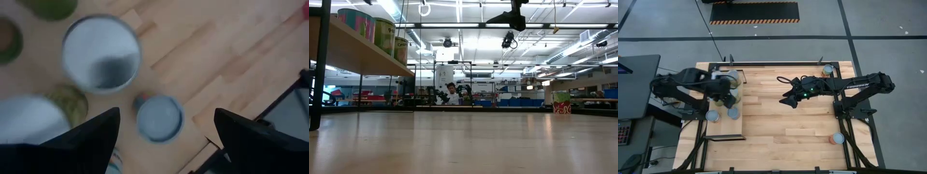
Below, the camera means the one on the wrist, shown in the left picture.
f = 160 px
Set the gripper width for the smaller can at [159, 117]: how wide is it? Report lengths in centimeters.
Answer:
I'd put it at 6.1cm.
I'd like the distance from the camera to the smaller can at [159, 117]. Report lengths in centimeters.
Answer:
Somewhere near 20.2cm.
